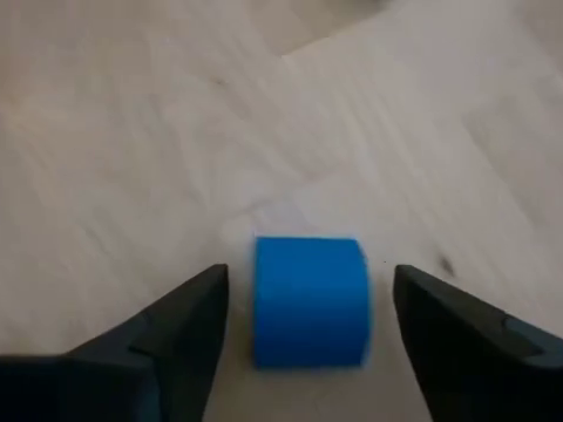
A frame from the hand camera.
- How far off is the spot at pixel (168, 231) from the blue block near (309, 298)?
- About 5.0 cm.
- Is it the blue block near (309, 298) or the spot at pixel (90, 95) that's closer to the camera?
- The blue block near (309, 298).
- Checking: how far is the spot at pixel (212, 251) from my camera right now?
- About 11.6 cm.
